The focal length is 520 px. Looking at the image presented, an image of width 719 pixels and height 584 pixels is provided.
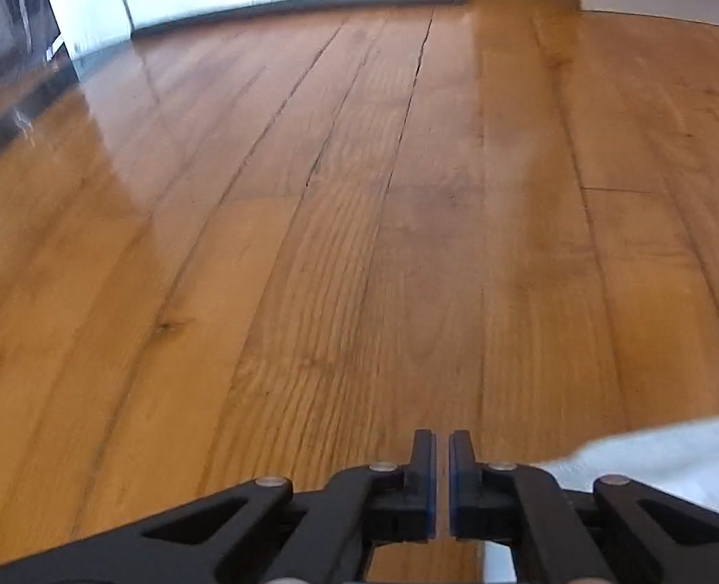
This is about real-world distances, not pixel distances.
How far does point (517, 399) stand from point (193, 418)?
6.61 inches

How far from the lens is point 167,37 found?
89.8cm

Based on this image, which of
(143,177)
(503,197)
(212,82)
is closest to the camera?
(503,197)

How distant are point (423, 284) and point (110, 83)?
76.5 cm

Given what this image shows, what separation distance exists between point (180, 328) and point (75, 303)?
0.12m

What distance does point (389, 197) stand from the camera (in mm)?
357

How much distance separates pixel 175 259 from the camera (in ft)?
1.19

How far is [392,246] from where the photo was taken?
12.60 inches

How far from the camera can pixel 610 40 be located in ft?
1.70

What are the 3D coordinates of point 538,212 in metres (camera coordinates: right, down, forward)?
(0.113, -0.053, 0.318)

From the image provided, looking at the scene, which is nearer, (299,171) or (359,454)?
(359,454)

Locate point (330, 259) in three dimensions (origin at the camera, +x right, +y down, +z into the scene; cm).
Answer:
(-1.8, -2.1, 32.5)

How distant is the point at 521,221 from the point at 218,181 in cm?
25.2

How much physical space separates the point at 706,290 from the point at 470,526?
23.6 cm

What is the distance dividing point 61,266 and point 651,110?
53.6cm

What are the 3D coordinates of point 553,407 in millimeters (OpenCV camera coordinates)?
(89, 53, 223)

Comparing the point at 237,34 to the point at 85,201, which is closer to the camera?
the point at 85,201

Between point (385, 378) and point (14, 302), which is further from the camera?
point (14, 302)

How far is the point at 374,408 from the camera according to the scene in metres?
0.24

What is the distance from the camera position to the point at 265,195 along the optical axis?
39.2cm

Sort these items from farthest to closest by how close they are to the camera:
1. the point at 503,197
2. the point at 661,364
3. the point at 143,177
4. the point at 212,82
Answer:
the point at 212,82, the point at 143,177, the point at 503,197, the point at 661,364

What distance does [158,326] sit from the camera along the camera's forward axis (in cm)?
31.7

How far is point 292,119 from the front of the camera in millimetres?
478
